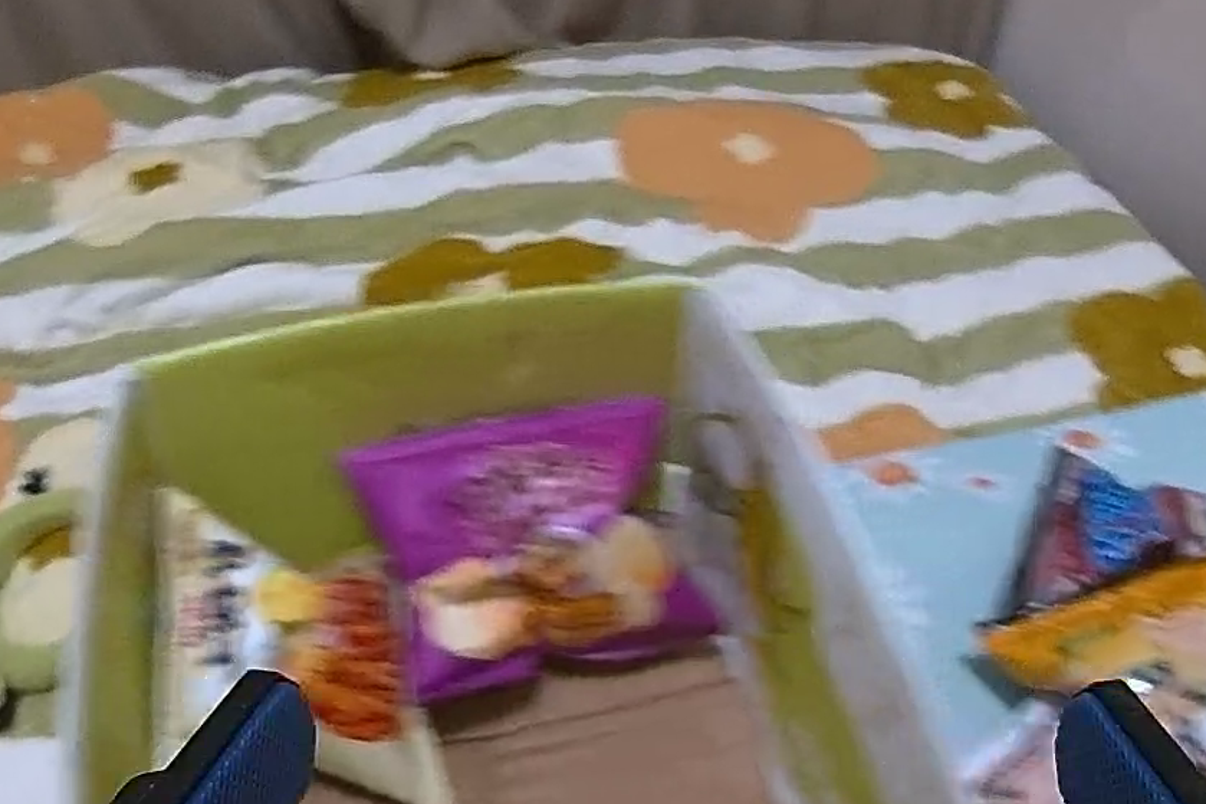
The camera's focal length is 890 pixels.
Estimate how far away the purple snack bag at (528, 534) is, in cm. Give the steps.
Physical size ≈ 10.4 cm
Edges: (500, 419), (558, 655)
Apparent size = √((558 - 500)² + (655 - 419)²) = 243 px
Depth = focal length · physical size / apparent size = 890 · 10.4 / 243 = 38.1 cm
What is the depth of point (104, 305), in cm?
81.5
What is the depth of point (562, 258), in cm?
89.8
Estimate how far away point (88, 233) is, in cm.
84.5
